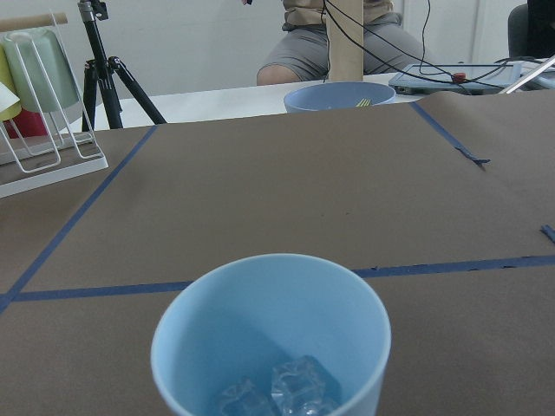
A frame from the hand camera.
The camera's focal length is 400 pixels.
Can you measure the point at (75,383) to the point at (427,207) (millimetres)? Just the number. 292
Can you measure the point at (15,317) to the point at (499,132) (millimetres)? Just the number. 520
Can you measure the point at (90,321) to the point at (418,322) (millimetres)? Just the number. 211
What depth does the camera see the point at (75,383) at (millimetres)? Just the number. 227
